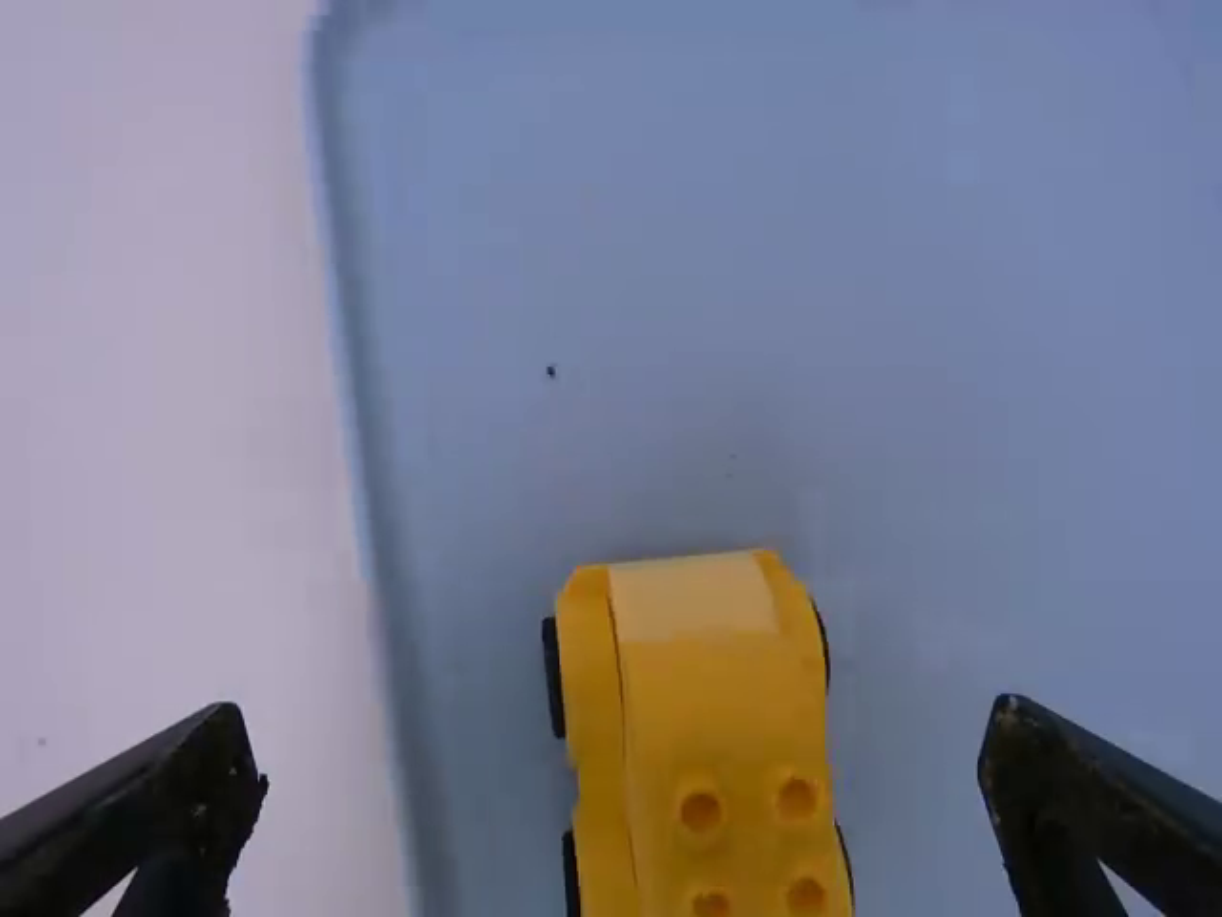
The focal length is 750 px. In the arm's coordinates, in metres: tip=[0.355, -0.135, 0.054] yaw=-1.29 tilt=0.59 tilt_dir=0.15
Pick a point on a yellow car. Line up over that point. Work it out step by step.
Yellow car: pixel (715, 734)
Where the gripper would land: (600, 690)
Error right in the picture ≈ 0.018 m
Error up in the picture ≈ -0.005 m
Picture right, in the arm's axes = (cos(yaw), sin(yaw)) = (cos(-1.29), sin(-1.29)) = (0.277, -0.961)
Picture up, in the arm's axes = (-sin(yaw), cos(yaw)) = (0.961, 0.277)
Move = error right * picture right + error up * picture up = 0.018 * (0.277, -0.961) + (-0.005) * (0.961, 0.277) = (0.000, -0.019) m
Target = tip + move = (0.355, -0.135) + (0.000, -0.019) = (0.355, -0.154) m
Distance to move = sqrt(0.000^2 + (-0.019)^2) = 0.019 m
Lined up before the move (within 0.02 m)? 0.019 < 0.02, so yes
